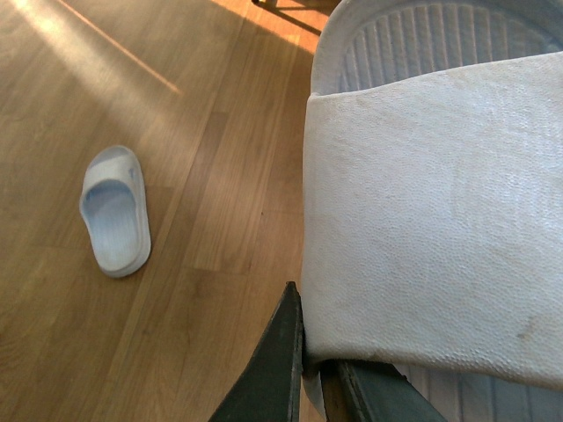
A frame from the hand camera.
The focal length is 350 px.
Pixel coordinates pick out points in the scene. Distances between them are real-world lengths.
The spot at pixel (128, 250) and the spot at pixel (132, 379) are 7in apart.
Comparing the spot at pixel (420, 192) with the spot at pixel (132, 379), the nearer to the camera is the spot at pixel (420, 192).
The segment joining the spot at pixel (376, 217) and the spot at pixel (128, 116) has a length of 28in.
The picture puts the spot at pixel (128, 250) at a depth of 21in.
The straight-line distance between the spot at pixel (420, 192) and the spot at pixel (106, 221) is 23in.
Of the spot at pixel (128, 116) and the spot at pixel (376, 217), the one nearer the lens is the spot at pixel (376, 217).
